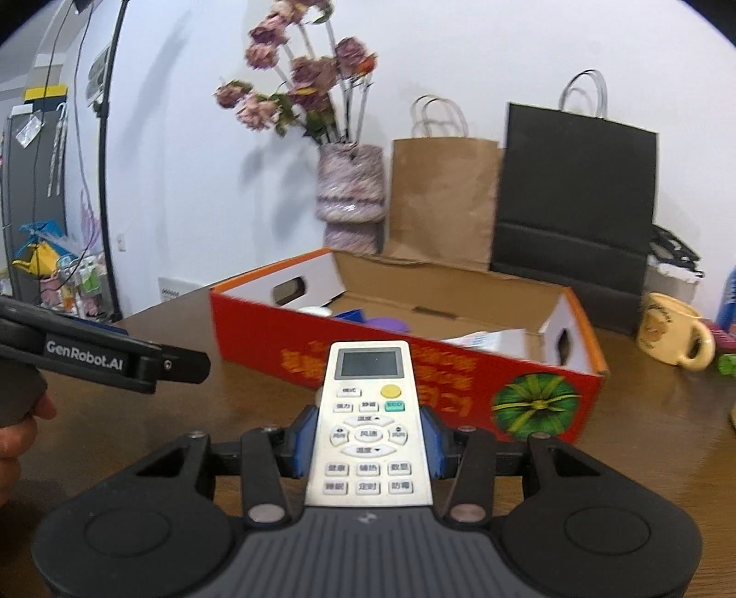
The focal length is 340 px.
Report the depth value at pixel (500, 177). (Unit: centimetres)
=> Somewhere near 45.3cm.
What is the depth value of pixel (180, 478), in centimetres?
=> Maybe 6.2cm.
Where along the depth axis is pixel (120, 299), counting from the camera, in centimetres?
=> 144.6cm.
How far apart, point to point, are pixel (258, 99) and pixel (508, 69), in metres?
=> My estimate is 0.458m.
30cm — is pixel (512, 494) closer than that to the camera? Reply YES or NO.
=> YES
